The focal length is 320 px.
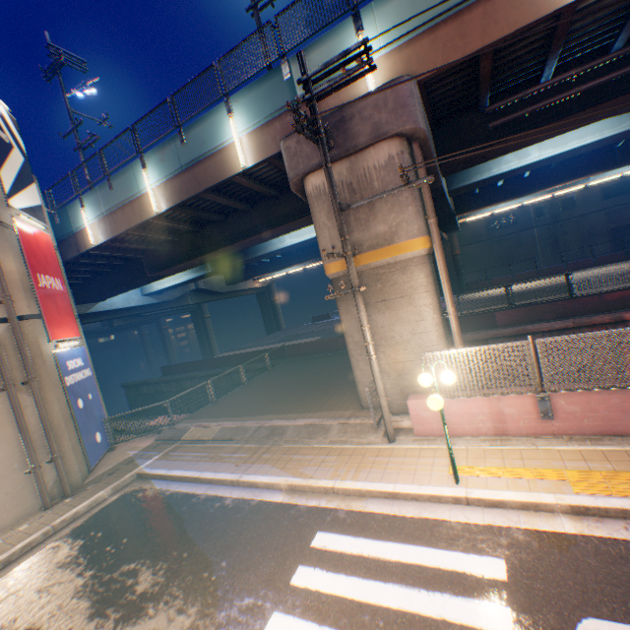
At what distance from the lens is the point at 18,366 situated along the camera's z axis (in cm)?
957

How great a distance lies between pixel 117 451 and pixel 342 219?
12.7 m

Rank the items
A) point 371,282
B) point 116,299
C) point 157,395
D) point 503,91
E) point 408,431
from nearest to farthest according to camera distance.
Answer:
point 408,431, point 371,282, point 503,91, point 116,299, point 157,395

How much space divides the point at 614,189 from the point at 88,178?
53.3m

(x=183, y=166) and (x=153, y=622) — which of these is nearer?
(x=153, y=622)

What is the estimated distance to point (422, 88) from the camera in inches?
360

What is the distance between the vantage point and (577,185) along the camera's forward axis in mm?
27062

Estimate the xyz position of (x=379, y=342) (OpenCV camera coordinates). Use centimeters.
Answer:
(201, 84, 980)

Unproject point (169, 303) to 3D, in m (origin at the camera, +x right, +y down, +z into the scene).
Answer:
(-15.10, -1.18, 32.75)

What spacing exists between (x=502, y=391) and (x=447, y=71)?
357 inches

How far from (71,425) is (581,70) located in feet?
64.9

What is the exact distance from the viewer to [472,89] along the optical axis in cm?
1017

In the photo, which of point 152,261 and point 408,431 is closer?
point 408,431

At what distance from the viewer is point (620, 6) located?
7984mm

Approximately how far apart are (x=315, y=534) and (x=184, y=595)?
2426 mm

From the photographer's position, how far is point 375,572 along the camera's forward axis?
16.3 feet

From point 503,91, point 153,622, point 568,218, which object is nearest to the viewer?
point 153,622

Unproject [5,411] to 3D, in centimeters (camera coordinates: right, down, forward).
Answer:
(-898, 281, 914)

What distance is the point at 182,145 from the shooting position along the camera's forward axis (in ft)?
41.4

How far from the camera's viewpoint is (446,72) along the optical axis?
362 inches

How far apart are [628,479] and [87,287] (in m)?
28.6

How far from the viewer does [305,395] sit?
1341 cm

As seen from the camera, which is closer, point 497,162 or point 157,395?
point 497,162
